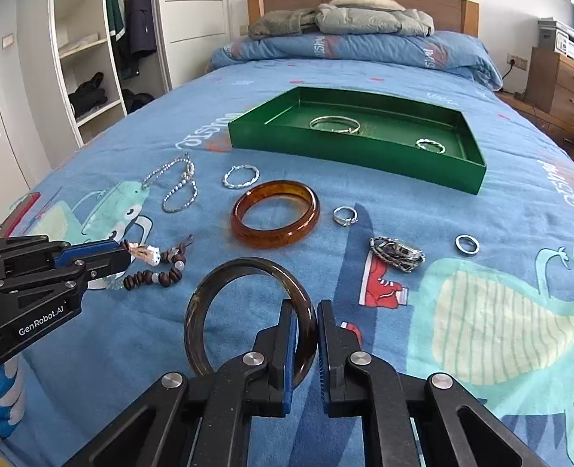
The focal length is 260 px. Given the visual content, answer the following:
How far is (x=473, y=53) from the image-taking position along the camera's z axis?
32.48 inches

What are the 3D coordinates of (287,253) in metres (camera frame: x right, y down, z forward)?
(0.000, 0.014, 0.193)

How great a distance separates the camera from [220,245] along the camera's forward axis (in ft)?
0.688

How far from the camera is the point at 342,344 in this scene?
0.081 m

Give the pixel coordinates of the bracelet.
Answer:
[154,270]

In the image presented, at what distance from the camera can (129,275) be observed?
0.193m

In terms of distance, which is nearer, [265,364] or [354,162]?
[265,364]

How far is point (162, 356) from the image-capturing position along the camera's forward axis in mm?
146

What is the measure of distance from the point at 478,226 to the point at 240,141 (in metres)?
0.283

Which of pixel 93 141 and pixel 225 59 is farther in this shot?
pixel 225 59

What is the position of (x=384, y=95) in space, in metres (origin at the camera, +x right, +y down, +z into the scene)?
(0.162, -0.237, 0.387)

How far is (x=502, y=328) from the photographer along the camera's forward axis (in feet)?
0.409

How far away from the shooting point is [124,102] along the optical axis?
1.192m

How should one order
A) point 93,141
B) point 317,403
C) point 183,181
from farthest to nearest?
point 93,141, point 183,181, point 317,403

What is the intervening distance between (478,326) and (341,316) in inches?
3.67

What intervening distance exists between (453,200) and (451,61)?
122.1cm

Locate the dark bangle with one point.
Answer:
[248,313]

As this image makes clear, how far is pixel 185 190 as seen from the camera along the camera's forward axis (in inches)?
10.83

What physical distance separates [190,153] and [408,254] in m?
0.305
